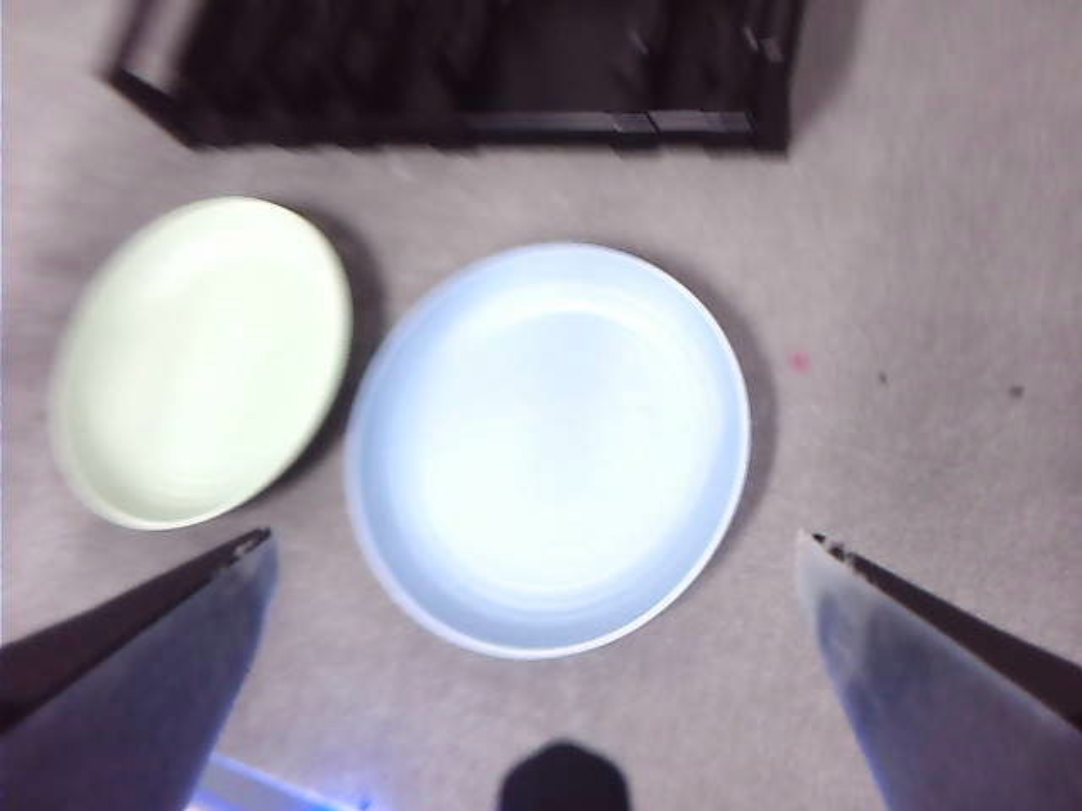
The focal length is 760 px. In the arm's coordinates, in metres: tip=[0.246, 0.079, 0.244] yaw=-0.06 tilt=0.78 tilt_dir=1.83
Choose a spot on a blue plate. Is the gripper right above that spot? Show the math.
Blue plate: at (545, 443)
Going straight down, the gripper lands at: (701, 637)
Gap right in the picture ≈ -0.071 m
Gap up in the picture ≈ 0.094 m
Picture right, in the arm's axes = (cos(yaw), sin(yaw)) = (cos(-0.06), sin(-0.06)) = (0.998, -0.060)
Picture up, in the arm's axes = (-sin(yaw), cos(yaw)) = (0.060, 0.998)
Move = gap right · picture right + gap up · picture up = -0.071 · (0.998, -0.060) + 0.094 · (0.060, 0.998) = (-0.065, 0.098) m
Goal = tip + move = (0.246, 0.079) + (-0.065, 0.098) = (0.181, 0.177) m
Length of the move = √((-0.065)² + 0.098²) = 0.118 m
Lined up (within 0.02 m)? 0.118 ≥ 0.02, so no
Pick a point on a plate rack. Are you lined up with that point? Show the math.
Plate rack: at (465, 70)
Going straight down, the gripper lands at: (701, 637)
Gap right in the picture ≈ -0.113 m
Gap up in the picture ≈ 0.319 m
Picture right, in the arm's axes = (cos(yaw), sin(yaw)) = (cos(-0.06), sin(-0.06)) = (0.998, -0.060)
Picture up, in the arm's axes = (-sin(yaw), cos(yaw)) = (0.060, 0.998)
Move = gap right · picture right + gap up · picture up = -0.113 · (0.998, -0.060) + 0.319 · (0.060, 0.998) = (-0.094, 0.325) m
Goal = tip + move = (0.246, 0.079) + (-0.094, 0.325) = (0.152, 0.404) m
Length of the move = √((-0.094)² + 0.325²) = 0.338 m
Lined up (within 0.02 m)? 0.338 ≥ 0.02, so no
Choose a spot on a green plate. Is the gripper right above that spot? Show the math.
Green plate: at (200, 359)
Going straight down, the gripper lands at: (701, 637)
Gap right in the picture ≈ -0.292 m
Gap up in the picture ≈ 0.167 m
Picture right, in the arm's axes = (cos(yaw), sin(yaw)) = (cos(-0.06), sin(-0.06)) = (0.998, -0.060)
Picture up, in the arm's axes = (-sin(yaw), cos(yaw)) = (0.060, 0.998)
Move = gap right · picture right + gap up · picture up = -0.292 · (0.998, -0.060) + 0.167 · (0.060, 0.998) = (-0.281, 0.184) m
Goal = tip + move = (0.246, 0.079) + (-0.281, 0.184) = (-0.035, 0.263) m
Length of the move = √((-0.281)² + 0.184²) = 0.336 m
Lined up (within 0.02 m)? 0.336 ≥ 0.02, so no
